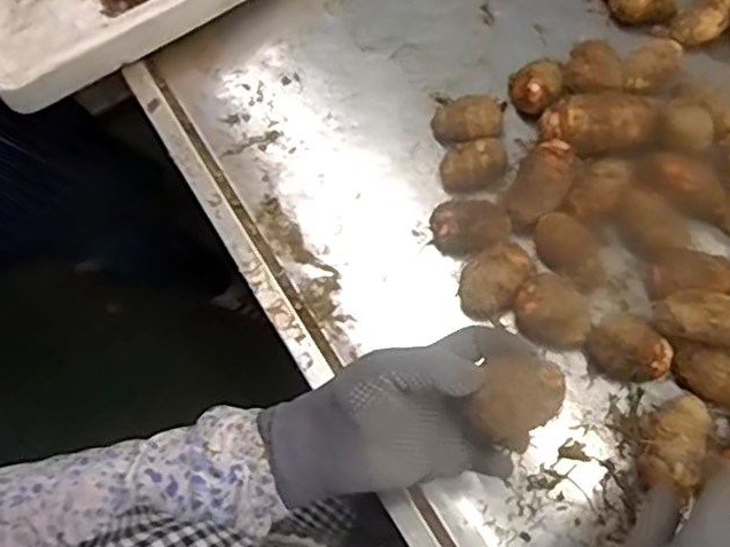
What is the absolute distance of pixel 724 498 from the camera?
392 millimetres

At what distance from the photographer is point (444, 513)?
53.3cm

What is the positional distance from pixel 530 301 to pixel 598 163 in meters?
0.132

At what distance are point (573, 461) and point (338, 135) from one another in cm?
33.0

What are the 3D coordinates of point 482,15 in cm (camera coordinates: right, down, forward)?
(10.8, -23.3, 66.1)

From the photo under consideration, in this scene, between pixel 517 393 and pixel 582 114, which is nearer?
pixel 517 393

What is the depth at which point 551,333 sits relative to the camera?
53.7cm

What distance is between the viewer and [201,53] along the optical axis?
26.48 inches

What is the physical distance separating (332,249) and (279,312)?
0.246ft

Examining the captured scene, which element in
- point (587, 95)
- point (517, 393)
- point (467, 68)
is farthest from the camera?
point (467, 68)

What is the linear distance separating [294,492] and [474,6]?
1.508 feet

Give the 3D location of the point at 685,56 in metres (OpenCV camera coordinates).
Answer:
(0.284, -0.192, 0.627)

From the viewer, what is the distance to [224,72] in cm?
67.1

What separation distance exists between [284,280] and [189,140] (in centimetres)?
14.6

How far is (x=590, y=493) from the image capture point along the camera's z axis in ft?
1.733

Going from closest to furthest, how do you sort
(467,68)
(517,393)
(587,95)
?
(517,393) → (587,95) → (467,68)

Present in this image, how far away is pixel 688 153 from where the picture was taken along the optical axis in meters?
0.552

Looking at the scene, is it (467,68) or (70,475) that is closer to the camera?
(70,475)

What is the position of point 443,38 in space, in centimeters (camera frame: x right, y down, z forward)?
(7.2, -20.8, 65.4)

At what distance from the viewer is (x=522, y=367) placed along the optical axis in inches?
15.52

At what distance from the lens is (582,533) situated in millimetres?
522

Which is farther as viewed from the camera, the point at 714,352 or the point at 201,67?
the point at 201,67

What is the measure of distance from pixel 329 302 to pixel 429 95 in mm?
203
